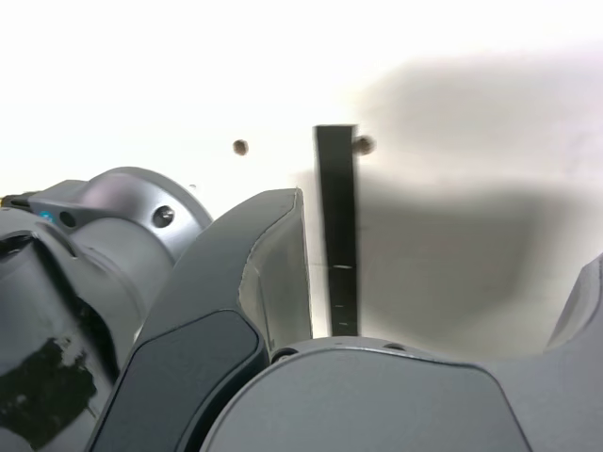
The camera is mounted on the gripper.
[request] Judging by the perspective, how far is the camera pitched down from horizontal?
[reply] 56°
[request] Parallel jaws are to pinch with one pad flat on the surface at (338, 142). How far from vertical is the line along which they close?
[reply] 0°
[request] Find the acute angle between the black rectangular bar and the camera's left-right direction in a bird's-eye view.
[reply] 85°
